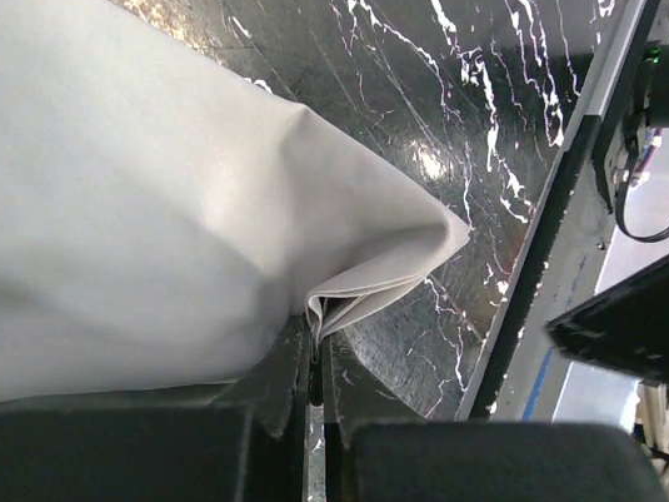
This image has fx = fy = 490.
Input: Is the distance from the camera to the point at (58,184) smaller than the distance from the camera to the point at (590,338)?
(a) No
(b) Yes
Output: b
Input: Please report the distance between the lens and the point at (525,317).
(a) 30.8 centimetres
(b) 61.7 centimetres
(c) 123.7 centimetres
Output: a
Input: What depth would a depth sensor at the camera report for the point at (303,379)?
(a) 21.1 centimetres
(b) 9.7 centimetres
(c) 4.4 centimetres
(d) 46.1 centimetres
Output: b
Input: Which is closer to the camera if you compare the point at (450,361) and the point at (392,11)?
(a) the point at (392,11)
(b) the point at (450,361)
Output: a
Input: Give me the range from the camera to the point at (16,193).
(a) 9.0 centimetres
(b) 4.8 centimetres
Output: a
